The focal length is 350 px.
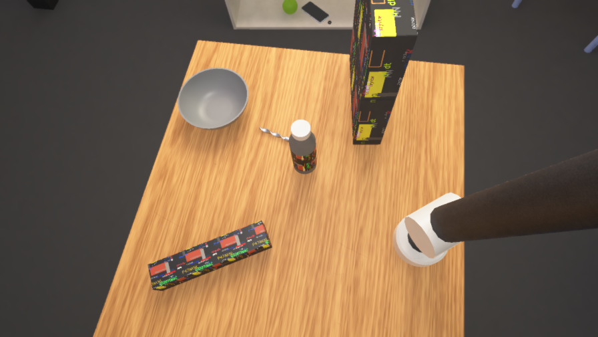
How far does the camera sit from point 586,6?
166.0 cm

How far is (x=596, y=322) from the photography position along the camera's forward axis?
1160mm

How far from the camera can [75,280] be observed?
4.339ft

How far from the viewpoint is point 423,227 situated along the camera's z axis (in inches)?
17.56

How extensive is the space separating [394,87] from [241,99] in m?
0.33

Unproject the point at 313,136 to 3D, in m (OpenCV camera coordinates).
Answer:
(0.023, -0.052, 0.561)

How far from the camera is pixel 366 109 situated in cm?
54.8

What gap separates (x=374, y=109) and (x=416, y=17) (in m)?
1.38

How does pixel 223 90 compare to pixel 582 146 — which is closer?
pixel 223 90

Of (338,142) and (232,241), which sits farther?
(338,142)

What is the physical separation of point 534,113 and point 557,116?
91mm

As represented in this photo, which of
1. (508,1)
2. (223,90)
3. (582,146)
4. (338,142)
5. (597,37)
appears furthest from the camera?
(508,1)

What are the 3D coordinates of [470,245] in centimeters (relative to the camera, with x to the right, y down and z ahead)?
(63.1, 28.3, 127.9)

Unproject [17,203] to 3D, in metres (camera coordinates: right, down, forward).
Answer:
(-1.183, 0.147, 1.459)

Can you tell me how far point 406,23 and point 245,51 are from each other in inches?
17.48

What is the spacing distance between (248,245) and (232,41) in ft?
4.58

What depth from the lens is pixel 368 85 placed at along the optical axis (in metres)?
0.49

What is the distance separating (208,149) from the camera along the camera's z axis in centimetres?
68.2

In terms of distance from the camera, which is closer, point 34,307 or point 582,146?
point 34,307

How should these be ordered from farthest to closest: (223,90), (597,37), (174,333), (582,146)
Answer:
1. (597,37)
2. (582,146)
3. (223,90)
4. (174,333)

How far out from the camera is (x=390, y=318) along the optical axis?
0.55m

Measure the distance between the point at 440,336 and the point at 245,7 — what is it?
5.636 ft

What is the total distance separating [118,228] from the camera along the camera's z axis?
54.73 inches
